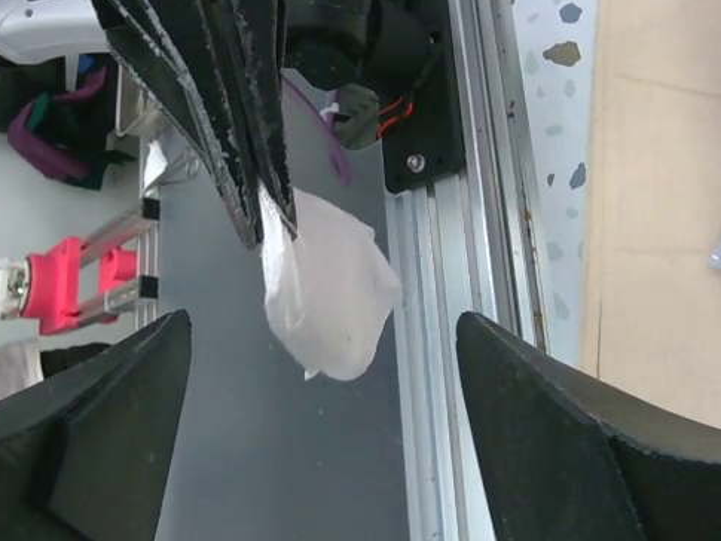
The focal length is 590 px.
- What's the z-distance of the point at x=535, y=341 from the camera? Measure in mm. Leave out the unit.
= 362
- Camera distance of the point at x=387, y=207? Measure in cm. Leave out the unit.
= 46.1
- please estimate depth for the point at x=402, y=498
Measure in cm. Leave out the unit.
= 42.1
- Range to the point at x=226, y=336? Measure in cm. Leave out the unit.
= 62.1
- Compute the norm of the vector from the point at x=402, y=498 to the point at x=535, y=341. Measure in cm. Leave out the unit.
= 15.4
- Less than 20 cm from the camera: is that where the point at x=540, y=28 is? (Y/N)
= N
